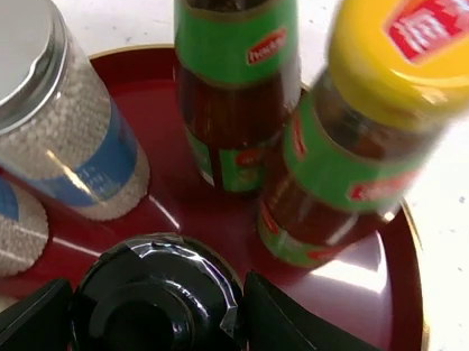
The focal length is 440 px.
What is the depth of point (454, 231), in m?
0.25
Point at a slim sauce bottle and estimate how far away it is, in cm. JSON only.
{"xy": [236, 6], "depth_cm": 11.6}
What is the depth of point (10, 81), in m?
0.13
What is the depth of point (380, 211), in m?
0.13
